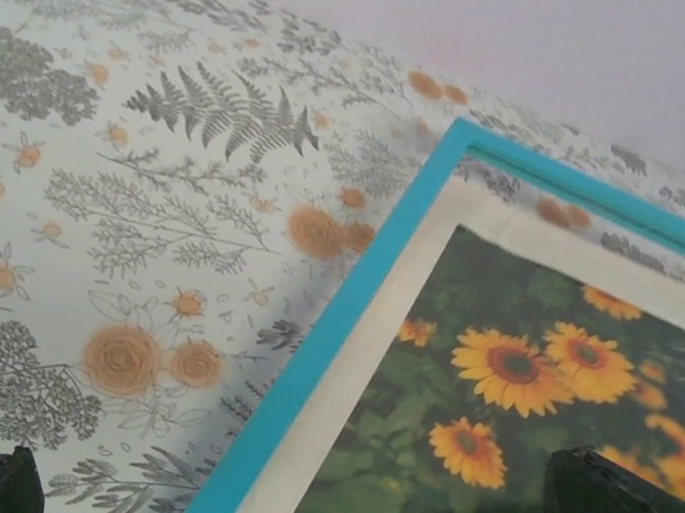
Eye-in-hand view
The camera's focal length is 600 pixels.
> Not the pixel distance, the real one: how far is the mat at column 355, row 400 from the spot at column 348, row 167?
roughly 221 millimetres
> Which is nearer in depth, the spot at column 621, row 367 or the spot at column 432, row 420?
Going with the spot at column 432, row 420.
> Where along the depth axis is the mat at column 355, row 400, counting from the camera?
Roughly 324 millimetres from the viewpoint.
